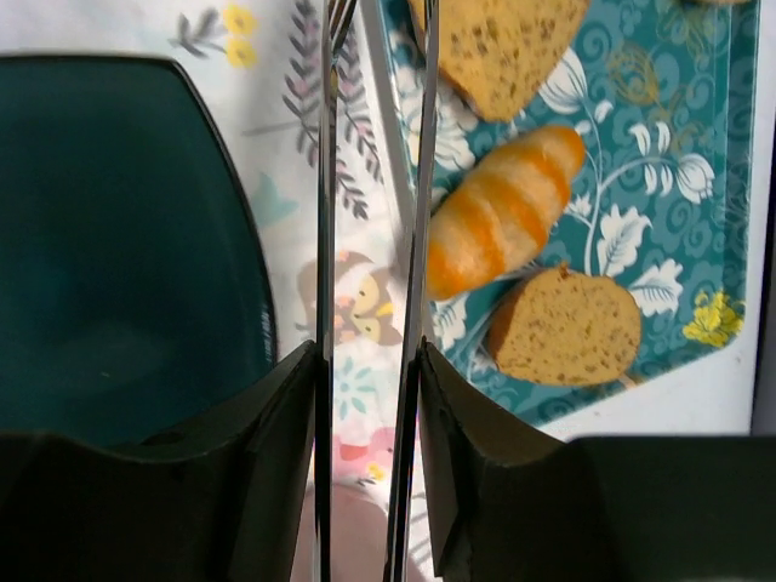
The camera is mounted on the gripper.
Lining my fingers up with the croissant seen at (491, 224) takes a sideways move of 6.0 cm right.
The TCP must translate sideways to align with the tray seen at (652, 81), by 17.9 cm right.
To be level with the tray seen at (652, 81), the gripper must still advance 22.6 cm.
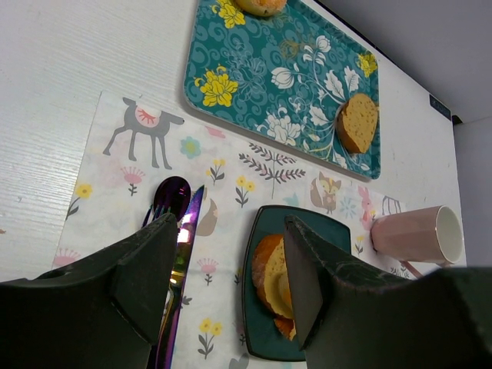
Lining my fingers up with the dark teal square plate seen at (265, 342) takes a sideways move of 3.4 cm right.
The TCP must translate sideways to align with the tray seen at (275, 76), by 5.6 cm right.
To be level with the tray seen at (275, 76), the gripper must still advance 33.3 cm.
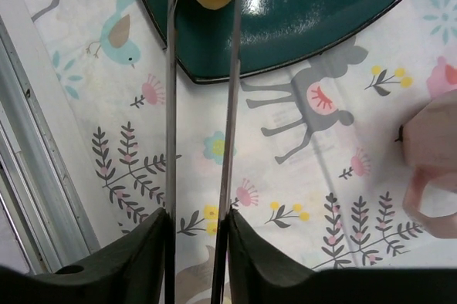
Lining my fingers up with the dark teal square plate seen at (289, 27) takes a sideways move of 6.4 cm right.
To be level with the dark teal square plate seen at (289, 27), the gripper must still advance 14.6 cm.
